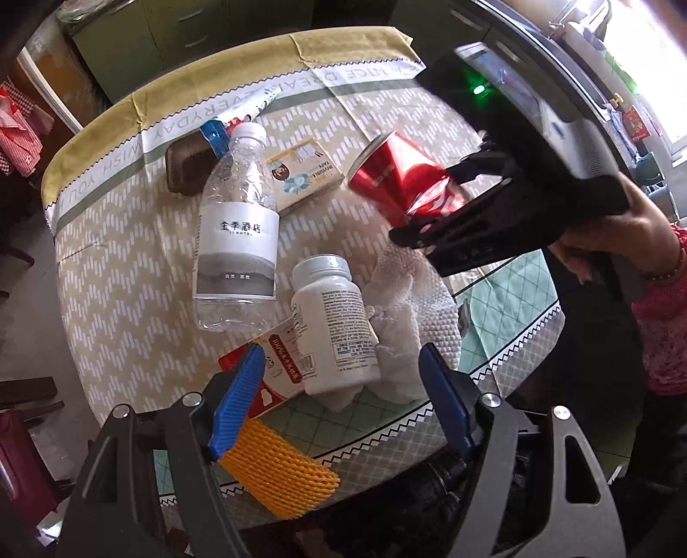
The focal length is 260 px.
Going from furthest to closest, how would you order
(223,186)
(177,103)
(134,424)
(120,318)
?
(177,103) > (120,318) > (223,186) > (134,424)

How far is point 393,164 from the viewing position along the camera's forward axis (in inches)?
7.02

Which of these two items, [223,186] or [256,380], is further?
[223,186]

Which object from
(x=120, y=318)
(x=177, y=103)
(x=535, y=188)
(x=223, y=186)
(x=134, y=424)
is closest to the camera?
(x=134, y=424)

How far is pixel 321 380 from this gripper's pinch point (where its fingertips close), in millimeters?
21

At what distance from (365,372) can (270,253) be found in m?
0.11

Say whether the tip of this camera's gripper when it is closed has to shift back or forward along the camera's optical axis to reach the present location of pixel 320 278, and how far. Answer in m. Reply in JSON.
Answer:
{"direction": "forward", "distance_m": 0.029}

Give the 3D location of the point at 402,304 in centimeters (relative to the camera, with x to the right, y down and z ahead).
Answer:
(5.2, 2.0, 21.5)

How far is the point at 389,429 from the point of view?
218mm

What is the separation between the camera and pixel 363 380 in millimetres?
135

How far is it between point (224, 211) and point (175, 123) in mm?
206

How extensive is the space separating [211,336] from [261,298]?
0.257ft

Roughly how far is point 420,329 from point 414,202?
95 mm

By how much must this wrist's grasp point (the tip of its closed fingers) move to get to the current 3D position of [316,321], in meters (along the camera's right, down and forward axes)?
(-0.013, -0.012, 0.016)

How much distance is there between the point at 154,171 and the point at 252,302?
0.21 m

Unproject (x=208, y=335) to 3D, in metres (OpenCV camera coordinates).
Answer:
(-0.118, 0.048, 0.210)

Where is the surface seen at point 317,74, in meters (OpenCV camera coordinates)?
(-0.031, -0.278, 0.275)

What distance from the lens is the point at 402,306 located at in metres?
0.21

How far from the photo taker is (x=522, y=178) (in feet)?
0.33

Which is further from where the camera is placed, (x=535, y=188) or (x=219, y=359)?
(x=219, y=359)

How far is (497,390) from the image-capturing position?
0.778 ft

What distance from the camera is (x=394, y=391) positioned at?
0.21 m

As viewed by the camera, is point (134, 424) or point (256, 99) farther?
point (256, 99)

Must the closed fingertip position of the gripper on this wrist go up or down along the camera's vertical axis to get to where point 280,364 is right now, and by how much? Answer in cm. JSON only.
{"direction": "down", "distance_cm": 2.5}

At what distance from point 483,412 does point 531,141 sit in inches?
4.35

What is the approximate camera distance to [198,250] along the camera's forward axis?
0.17m

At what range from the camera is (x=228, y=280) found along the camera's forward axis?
162 millimetres
